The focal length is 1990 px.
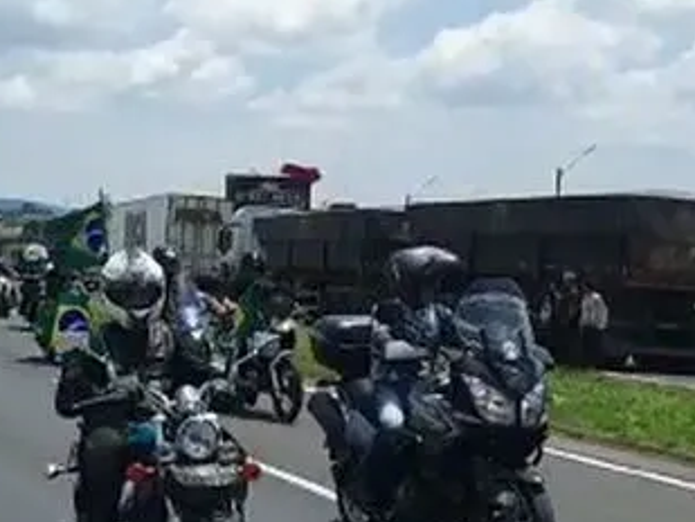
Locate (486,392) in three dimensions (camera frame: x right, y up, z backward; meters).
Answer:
(0.69, -0.66, -9.99)

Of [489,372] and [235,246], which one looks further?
[235,246]

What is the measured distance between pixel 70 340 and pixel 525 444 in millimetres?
2441

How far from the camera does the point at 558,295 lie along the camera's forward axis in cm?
3482

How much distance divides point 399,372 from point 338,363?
0.69m

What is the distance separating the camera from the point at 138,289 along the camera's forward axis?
8572 mm

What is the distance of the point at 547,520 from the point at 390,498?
1.39 meters

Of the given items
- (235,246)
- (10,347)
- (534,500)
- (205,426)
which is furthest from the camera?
(235,246)

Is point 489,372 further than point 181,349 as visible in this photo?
Yes

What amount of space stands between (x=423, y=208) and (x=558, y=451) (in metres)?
22.9

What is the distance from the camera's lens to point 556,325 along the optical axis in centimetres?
3460

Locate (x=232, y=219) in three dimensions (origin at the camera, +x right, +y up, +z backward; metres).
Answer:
(-3.07, 1.12, -53.29)

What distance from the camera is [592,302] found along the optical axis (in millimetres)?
33689

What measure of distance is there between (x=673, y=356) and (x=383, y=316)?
2437 centimetres

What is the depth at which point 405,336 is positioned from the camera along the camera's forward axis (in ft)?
35.8

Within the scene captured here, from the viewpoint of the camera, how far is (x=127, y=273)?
8.61m

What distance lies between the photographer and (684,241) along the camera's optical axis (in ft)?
113

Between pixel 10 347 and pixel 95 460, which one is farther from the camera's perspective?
pixel 10 347

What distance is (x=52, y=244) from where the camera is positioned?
2782 cm

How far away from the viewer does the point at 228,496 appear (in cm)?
743

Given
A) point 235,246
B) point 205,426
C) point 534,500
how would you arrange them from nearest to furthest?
point 205,426, point 534,500, point 235,246

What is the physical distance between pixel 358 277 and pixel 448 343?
32675 mm

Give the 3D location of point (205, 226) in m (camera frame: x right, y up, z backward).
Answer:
(-3.78, 0.93, -53.06)
